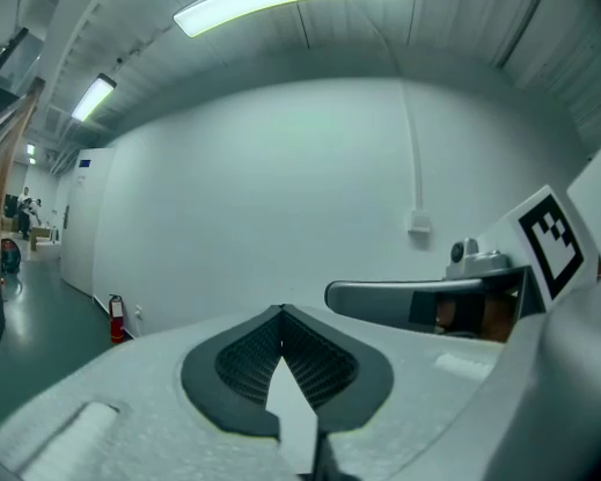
Between pixel (328,203) and pixel (178,270), the one more in the foreground is pixel (328,203).
Measured in 3D, the distance from pixel (211,215) to pixel (353,308) is 100.6 cm.
The z-distance from the camera to pixel (209,70) is 101.2 cm.
